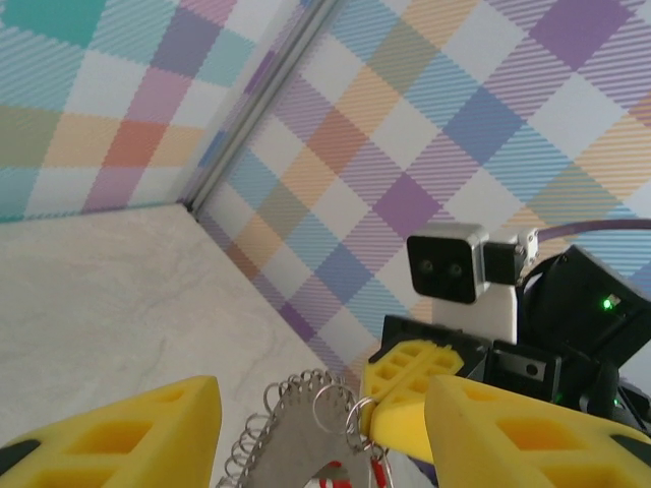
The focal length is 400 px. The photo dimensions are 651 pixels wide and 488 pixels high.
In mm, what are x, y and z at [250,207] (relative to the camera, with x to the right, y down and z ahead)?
(-143, -78, 830)

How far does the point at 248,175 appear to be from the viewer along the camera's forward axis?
0.819 meters

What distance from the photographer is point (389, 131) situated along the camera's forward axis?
68.6 cm

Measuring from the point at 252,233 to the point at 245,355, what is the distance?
292 mm

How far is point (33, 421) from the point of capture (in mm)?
385

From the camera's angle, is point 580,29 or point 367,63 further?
point 367,63

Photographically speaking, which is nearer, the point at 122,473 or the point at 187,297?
the point at 122,473

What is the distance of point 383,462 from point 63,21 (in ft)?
1.655

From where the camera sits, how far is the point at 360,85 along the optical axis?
69.3 cm

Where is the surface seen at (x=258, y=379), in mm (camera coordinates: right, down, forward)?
(-92, 204, 605)

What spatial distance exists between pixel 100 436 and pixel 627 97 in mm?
697

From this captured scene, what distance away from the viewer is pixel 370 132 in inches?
27.58

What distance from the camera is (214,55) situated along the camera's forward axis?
0.606m

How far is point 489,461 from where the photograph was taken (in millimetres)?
61

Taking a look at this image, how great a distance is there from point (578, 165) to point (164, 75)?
61.1 centimetres

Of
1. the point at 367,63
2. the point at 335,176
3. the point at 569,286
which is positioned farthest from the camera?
the point at 335,176

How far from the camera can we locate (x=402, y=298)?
0.726 metres
